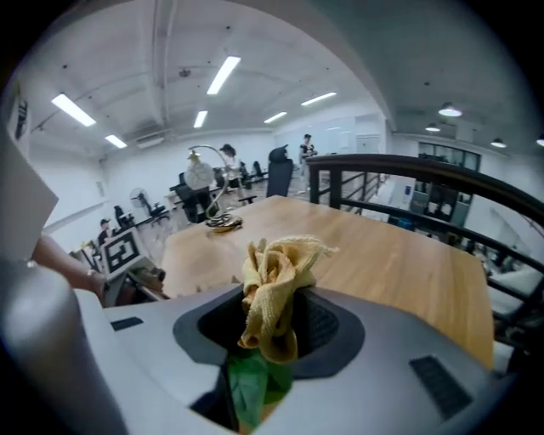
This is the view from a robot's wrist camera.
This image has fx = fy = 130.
- The cloth at (273, 289) is less than 6 inches from camera, true?
- Yes
- How much distance lies between the cloth at (273, 289) and the surface at (314, 192), point to point in inches?
- Just about 31.0 inches.
- Is the surface at (323, 263) more distant from the camera than 20 inches?
- No
- How far do you reckon the surface at (194, 247) is from the surface at (169, 251) in inches?
- My estimate is 5.2 inches.
- The surface at (244, 120) further away than the surface at (381, 264)?
- Yes
